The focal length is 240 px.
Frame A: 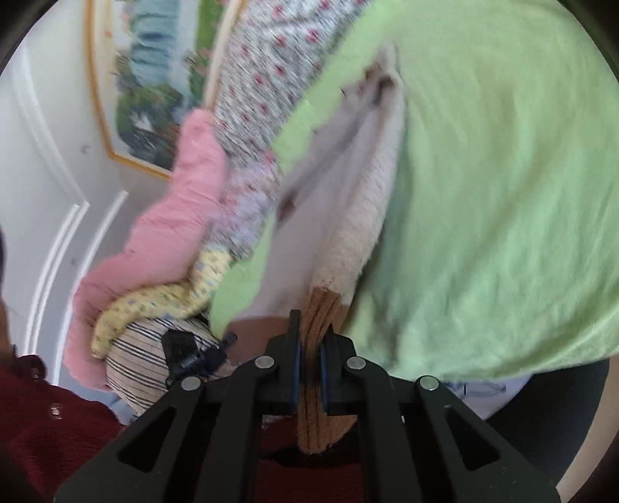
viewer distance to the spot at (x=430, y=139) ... 5 in
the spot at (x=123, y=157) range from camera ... 57 in
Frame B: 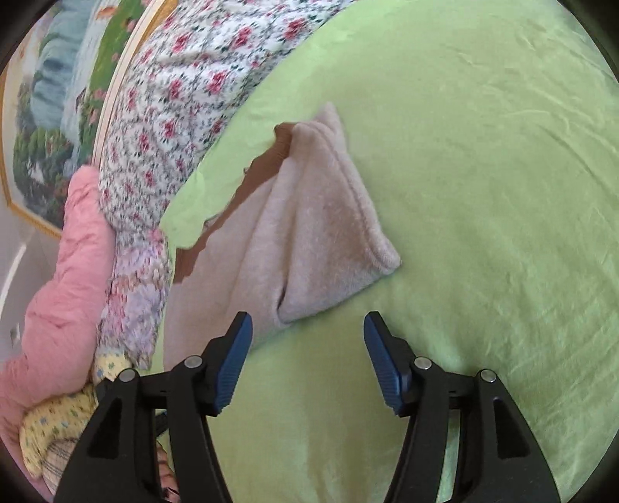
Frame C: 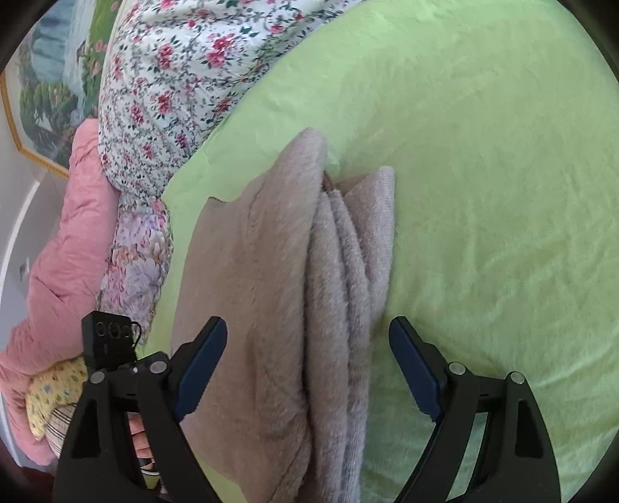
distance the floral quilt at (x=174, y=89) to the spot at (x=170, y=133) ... 5 in
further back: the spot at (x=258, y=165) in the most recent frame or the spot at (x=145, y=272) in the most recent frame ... the spot at (x=145, y=272) in the most recent frame
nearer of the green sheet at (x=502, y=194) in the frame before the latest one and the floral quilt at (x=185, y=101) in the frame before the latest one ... the green sheet
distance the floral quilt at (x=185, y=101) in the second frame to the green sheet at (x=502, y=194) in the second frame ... 22 in
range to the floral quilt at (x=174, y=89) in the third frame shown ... 11 in
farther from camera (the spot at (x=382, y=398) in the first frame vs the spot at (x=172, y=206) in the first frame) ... the spot at (x=172, y=206) in the first frame
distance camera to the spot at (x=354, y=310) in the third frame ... 5 in
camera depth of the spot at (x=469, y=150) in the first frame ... 4 in
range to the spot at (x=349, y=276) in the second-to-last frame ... 5 in
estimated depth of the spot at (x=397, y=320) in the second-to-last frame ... 4 in
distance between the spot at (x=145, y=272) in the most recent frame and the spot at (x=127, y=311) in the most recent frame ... 6 in
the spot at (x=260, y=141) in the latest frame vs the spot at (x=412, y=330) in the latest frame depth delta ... 8 in
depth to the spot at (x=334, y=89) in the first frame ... 22 in
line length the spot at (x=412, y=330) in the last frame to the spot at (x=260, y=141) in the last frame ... 12 in
